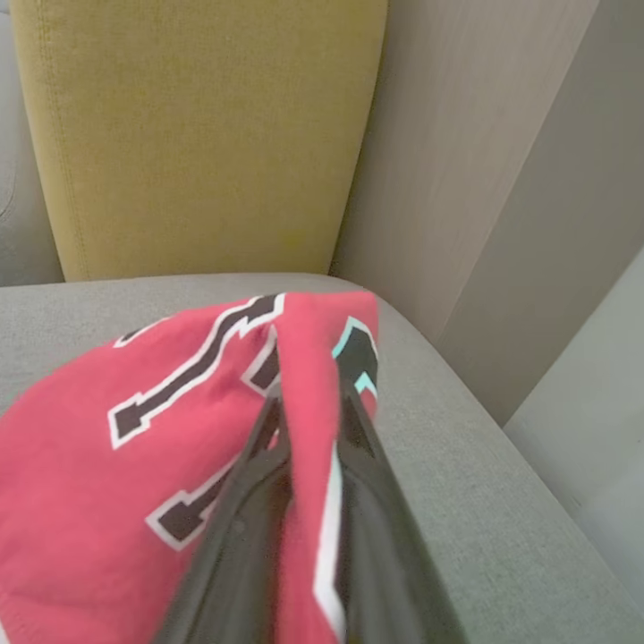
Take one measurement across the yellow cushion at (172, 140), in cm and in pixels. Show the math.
Physical size ≈ 29.3 cm
Edges: (32, 140), (362, 140)
Size in the image = 362 − 32 = 330 px
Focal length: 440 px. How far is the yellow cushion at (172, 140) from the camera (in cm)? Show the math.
Distance = focal length × physical size ÷ size in the image = 440 × 29.3 ÷ 330 = 39.1 cm
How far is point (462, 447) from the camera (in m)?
0.290
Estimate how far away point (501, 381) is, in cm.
49.8
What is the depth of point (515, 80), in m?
0.303
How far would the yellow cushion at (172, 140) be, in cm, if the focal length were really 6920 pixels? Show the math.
Distance = focal length × physical size ÷ size in the image = 6920 × 29.3 ÷ 330 = 614.4 cm
